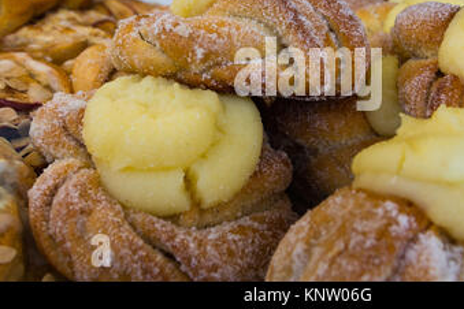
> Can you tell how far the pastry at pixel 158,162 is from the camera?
Maybe 13.6in.
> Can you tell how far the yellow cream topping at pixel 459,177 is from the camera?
Maybe 12.2in.
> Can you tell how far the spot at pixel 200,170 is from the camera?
Maybe 13.8in.
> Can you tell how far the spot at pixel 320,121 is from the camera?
Maybe 16.1in.
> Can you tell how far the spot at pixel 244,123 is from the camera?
Maybe 14.5in.
